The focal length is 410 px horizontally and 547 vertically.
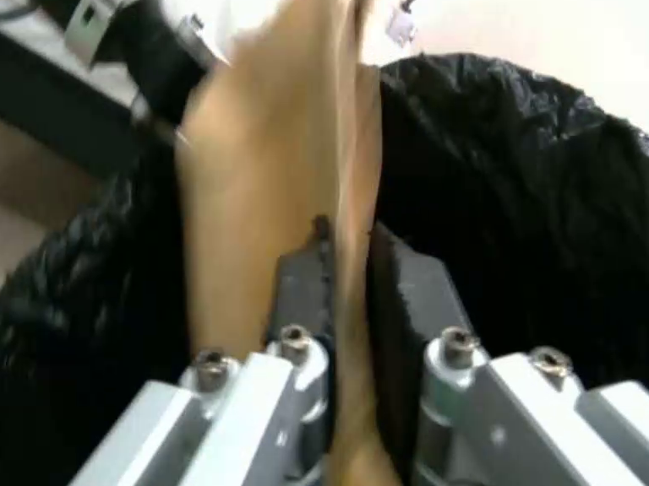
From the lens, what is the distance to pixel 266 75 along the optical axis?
151 millimetres

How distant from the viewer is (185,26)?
0.190 meters

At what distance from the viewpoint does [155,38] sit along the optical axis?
7.30 inches

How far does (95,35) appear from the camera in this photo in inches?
7.32

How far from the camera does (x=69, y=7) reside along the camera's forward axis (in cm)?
18.4

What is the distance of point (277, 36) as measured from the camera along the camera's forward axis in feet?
0.483

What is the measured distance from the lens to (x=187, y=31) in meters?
0.190

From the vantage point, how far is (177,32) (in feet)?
0.617

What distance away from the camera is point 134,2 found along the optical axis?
17.9 cm
